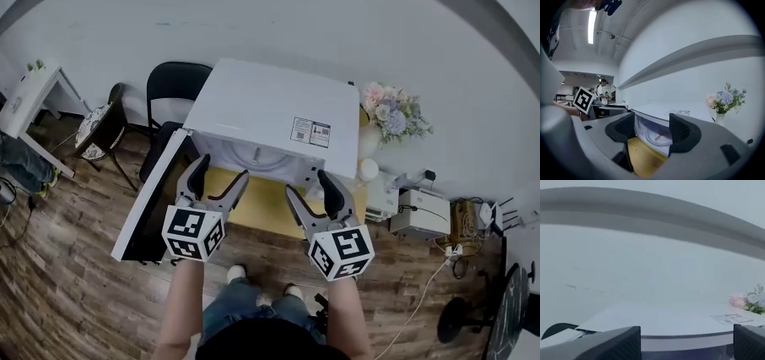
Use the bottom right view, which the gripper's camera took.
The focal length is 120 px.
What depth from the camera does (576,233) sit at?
2.176 feet

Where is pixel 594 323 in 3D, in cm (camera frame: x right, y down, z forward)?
(-8.1, 7.2, 15.7)

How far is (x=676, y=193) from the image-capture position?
534 mm

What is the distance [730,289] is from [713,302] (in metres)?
0.148

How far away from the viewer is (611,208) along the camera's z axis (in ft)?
2.226

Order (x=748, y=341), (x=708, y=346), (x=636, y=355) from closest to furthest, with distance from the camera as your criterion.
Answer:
(x=748, y=341), (x=636, y=355), (x=708, y=346)

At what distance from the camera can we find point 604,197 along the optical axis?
613 millimetres

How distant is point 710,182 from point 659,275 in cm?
62.5

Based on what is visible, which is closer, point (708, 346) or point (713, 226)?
point (708, 346)

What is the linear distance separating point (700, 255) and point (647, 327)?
580 millimetres

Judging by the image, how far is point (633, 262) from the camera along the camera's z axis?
0.652 m

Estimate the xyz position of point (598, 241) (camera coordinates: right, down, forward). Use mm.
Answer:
(-302, -157, 661)

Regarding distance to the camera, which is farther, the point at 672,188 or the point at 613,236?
the point at 613,236

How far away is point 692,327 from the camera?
0.663 ft

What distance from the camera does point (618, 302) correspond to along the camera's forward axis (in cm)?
62.5

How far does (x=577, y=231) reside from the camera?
0.665 metres

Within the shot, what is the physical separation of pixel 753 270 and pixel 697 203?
632 millimetres

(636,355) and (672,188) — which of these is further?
(672,188)

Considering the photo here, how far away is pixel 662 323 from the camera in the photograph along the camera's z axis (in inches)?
8.99

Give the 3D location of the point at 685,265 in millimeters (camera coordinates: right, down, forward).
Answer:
(186, -25, 657)

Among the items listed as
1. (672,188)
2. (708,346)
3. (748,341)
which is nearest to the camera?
(748,341)

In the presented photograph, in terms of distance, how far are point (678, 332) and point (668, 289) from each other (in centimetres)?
46.0

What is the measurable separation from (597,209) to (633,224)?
0.807ft
